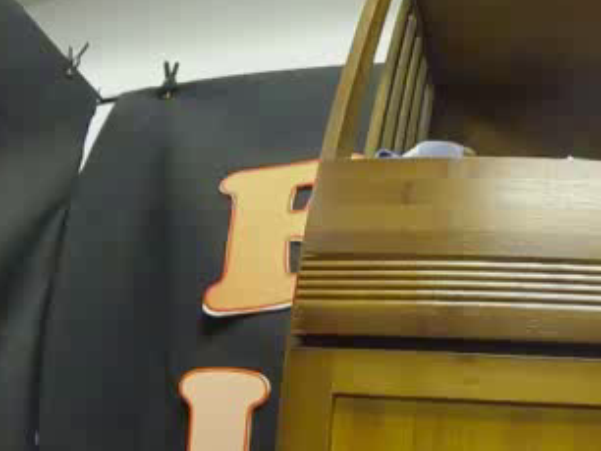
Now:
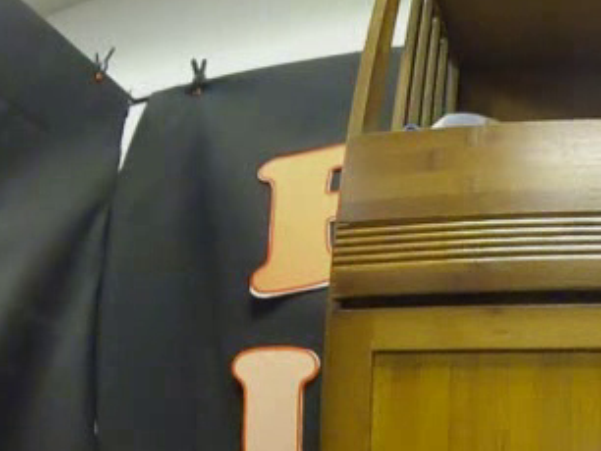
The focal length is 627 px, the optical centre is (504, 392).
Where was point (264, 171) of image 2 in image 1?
[226, 184]
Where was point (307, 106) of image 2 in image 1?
[276, 119]
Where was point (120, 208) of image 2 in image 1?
[77, 212]
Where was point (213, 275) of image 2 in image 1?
[165, 288]
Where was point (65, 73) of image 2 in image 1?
[37, 66]
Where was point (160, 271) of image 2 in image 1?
[114, 280]
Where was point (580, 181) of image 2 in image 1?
[561, 225]
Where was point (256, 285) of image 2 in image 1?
[209, 302]
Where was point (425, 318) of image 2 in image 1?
[391, 364]
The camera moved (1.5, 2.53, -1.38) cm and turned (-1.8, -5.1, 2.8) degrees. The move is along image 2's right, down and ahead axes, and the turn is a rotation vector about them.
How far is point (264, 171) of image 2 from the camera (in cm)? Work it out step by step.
In image 1: (226, 184)
Lens distortion: too large to triangulate
Estimated depth: about 97.2 cm
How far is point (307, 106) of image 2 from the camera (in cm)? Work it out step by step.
In image 1: (276, 119)
Lens distortion: too large to triangulate
Estimated depth: about 99.5 cm
